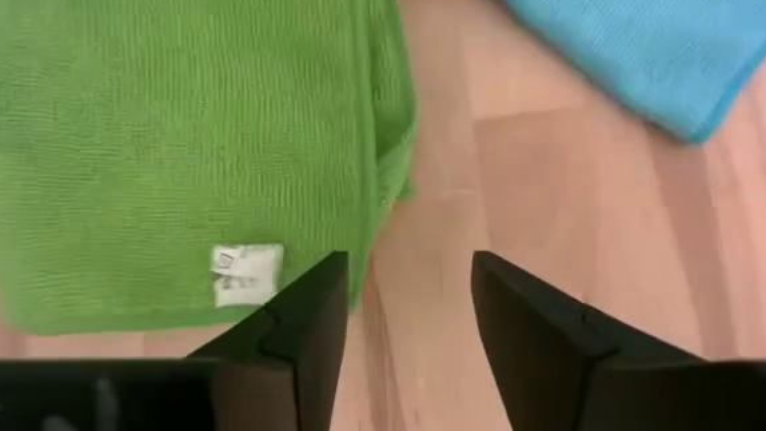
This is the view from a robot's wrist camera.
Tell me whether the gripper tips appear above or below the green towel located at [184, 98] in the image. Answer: below
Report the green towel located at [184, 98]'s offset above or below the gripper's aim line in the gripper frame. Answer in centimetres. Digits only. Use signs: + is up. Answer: 3.4
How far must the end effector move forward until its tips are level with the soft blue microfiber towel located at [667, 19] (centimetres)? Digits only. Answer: 9.2
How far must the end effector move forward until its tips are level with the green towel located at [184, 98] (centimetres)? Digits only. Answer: 5.5
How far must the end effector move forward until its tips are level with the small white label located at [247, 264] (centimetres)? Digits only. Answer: 3.7
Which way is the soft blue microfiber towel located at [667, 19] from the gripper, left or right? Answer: right
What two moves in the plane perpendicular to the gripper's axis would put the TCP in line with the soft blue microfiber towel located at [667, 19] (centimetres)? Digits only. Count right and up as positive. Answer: [10.5, 6.0]
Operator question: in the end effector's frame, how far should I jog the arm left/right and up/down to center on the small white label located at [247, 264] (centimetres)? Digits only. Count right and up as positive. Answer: [-5.7, -2.1]
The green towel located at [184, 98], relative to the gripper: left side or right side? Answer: left
